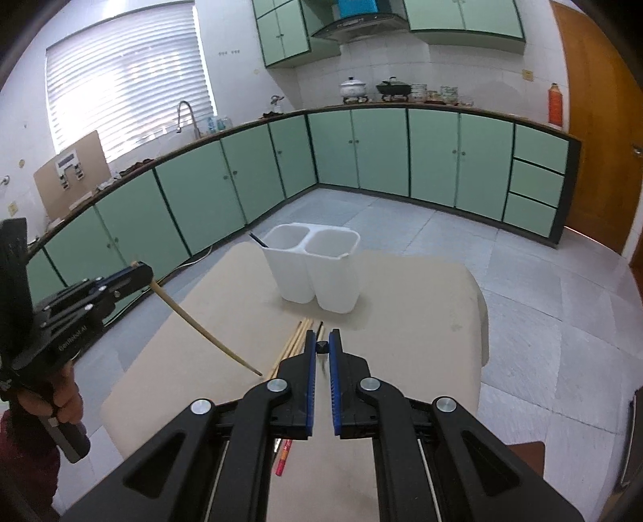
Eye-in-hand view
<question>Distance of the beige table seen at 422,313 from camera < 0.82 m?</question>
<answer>Yes.</answer>
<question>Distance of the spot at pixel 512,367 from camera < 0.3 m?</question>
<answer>No.</answer>
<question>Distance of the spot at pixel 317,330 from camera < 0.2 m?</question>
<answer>No.</answer>
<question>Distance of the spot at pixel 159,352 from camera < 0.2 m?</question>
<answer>No.</answer>
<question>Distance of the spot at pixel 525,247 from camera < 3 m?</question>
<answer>Yes.</answer>
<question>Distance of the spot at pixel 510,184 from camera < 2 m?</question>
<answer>Yes.</answer>
